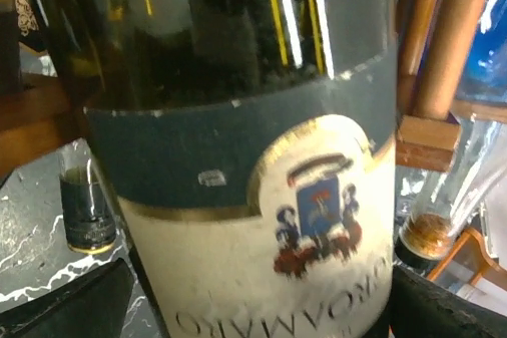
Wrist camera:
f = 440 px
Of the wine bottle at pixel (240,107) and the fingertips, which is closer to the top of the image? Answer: the wine bottle at pixel (240,107)
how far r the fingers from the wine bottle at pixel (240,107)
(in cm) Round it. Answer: ~8 centimeters
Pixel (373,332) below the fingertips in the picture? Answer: yes
